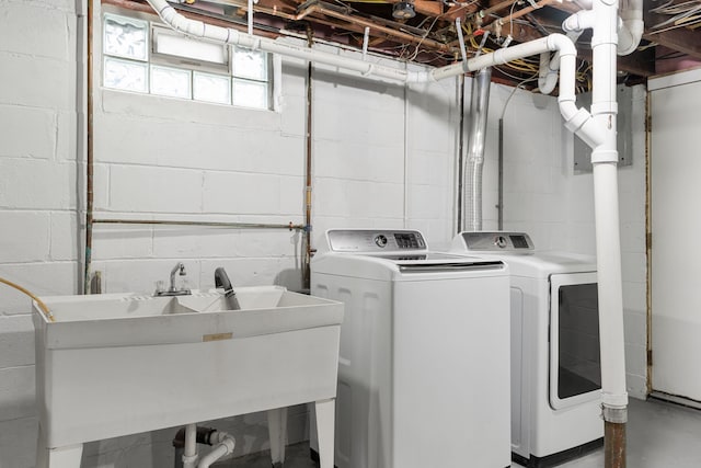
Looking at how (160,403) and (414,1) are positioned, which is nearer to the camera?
(160,403)

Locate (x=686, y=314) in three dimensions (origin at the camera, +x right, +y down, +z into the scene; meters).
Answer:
(2.23, 0.53, 3.32)

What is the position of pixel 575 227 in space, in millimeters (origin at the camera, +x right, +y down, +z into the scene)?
(1765, -52, 3926)

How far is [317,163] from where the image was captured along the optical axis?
9.17 ft

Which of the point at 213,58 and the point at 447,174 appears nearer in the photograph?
the point at 213,58

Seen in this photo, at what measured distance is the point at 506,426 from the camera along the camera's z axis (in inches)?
90.7

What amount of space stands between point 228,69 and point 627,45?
6.57 ft

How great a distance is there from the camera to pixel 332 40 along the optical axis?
2.88 meters

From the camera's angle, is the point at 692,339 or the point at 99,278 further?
the point at 692,339

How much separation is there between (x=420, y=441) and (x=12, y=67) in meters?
2.27

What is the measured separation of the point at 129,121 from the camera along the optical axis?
7.47 feet

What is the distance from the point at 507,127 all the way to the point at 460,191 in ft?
2.27

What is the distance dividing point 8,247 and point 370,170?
1842 mm

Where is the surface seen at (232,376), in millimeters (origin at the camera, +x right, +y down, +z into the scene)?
(-394, 476, 1675)

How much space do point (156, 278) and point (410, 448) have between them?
1.36 m

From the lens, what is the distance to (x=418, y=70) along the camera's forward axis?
10.6 ft

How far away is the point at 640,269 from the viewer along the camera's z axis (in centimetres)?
355

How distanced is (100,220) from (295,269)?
99 centimetres

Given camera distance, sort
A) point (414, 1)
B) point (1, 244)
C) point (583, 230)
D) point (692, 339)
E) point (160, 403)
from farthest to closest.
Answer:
point (583, 230), point (692, 339), point (414, 1), point (1, 244), point (160, 403)

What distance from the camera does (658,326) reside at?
11.4 feet

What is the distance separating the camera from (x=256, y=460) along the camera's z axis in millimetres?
2494

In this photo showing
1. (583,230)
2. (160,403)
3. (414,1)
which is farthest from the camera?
(583,230)

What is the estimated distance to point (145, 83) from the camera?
2.38 meters
